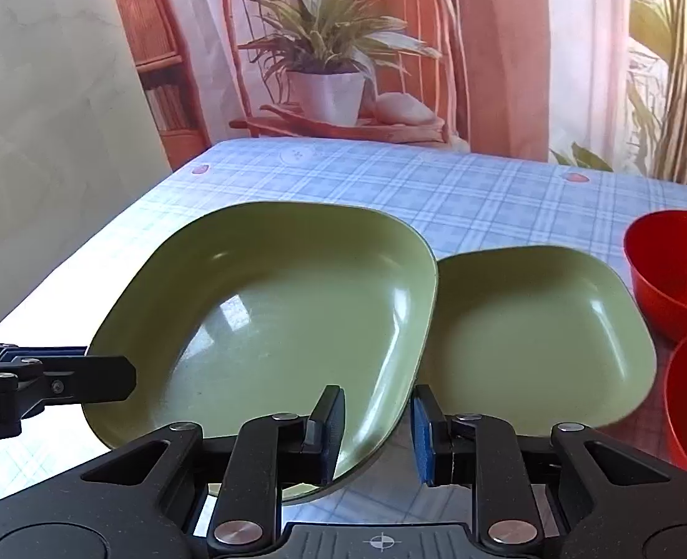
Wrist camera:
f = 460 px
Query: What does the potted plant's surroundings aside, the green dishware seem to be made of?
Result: It seems to be made of smooth, glossy plastic or melamine.
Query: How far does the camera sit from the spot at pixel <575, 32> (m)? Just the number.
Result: 0.425
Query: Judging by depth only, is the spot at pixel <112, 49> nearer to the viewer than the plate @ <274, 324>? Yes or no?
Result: No.
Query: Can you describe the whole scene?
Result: A black gripper is reaching over a table covered with a light blue checked cloth, where two green dishes and some red bowls sit. One green dish is tilted up near the gripper. Behind the table is a backdrop showing a potted plant, a shelf of books and pale red drapes.
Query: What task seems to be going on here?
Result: Picking up or moving dishes
